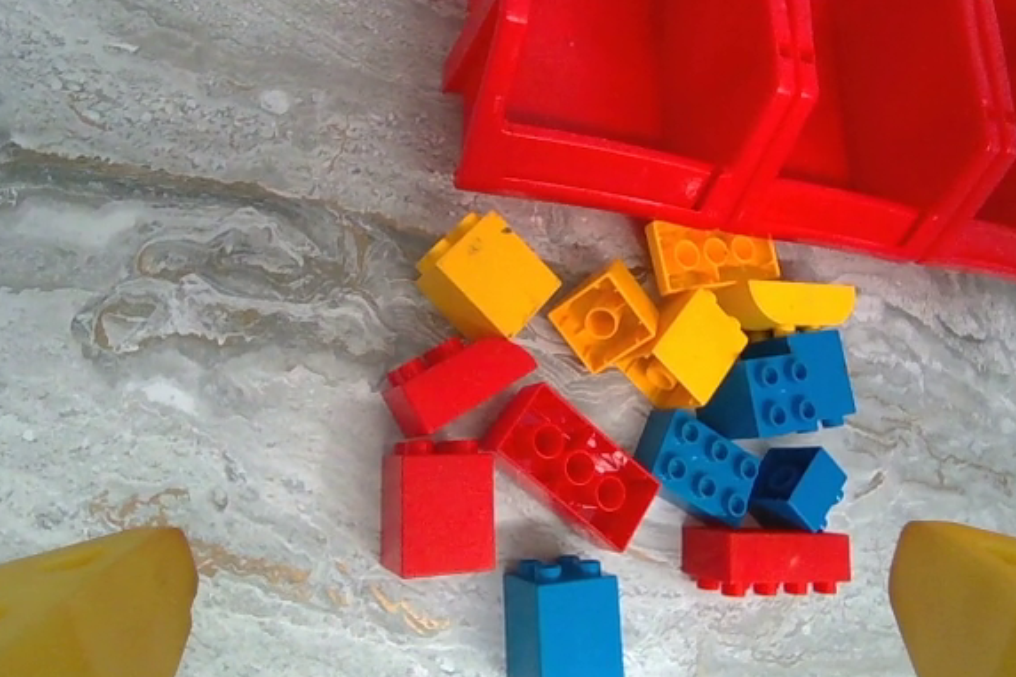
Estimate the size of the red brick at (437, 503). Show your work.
Actual size: about 3.9 cm
Opposite edges: (437, 453), (437, 576)
Size in the image = 576 - 453 = 123 px
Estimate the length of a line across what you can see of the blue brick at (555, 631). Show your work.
Actual size: about 4.2 cm
Opposite edges: (505, 635), (621, 627)
Size in the image = sqrt((621 - 505)^2 + (635 - 627)^2) = 116 px
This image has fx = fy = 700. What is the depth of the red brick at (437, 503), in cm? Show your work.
Depth = focal length * actual size / size in the image = 700 * 3.9 / 123 = 22.2 cm
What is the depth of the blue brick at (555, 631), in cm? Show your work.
Depth = focal length * actual size / size in the image = 700 * 4.2 / 116 = 25.3 cm
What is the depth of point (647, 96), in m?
0.338
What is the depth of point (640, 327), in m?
0.282
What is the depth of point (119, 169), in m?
0.239
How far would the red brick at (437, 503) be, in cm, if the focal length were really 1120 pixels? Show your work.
Depth = focal length * actual size / size in the image = 1120 * 3.9 / 123 = 35.5 cm
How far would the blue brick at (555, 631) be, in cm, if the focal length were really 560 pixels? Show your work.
Depth = focal length * actual size / size in the image = 560 * 4.2 / 116 = 20.3 cm
